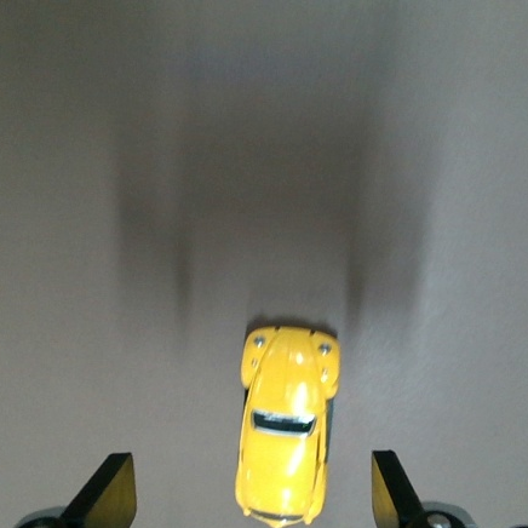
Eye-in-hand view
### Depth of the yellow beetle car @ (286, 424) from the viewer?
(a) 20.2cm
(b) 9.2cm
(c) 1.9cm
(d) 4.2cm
a

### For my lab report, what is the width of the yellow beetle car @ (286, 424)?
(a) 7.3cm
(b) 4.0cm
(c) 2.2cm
b

